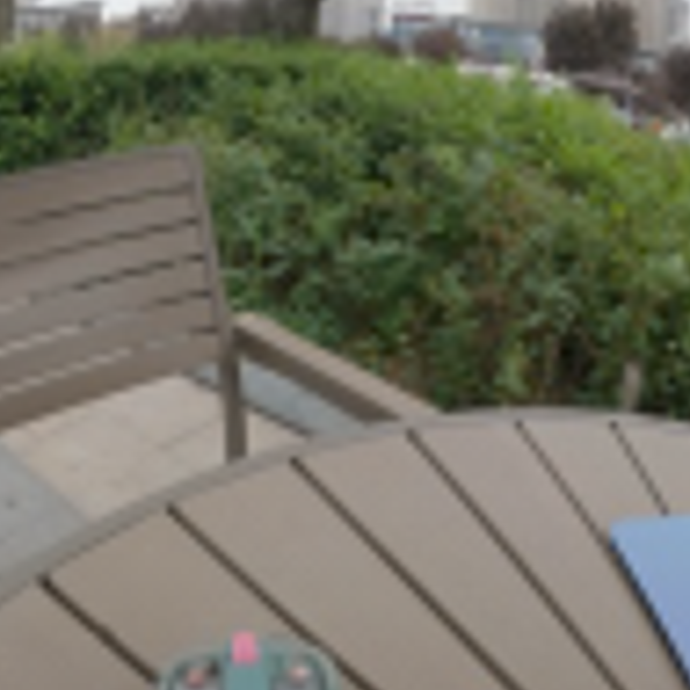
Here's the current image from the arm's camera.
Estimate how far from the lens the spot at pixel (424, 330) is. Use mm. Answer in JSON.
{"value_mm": 1880}
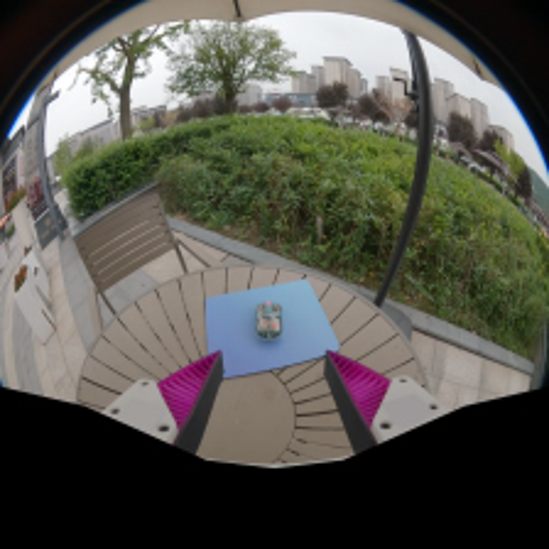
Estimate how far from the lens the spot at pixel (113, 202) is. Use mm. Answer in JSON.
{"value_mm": 2306}
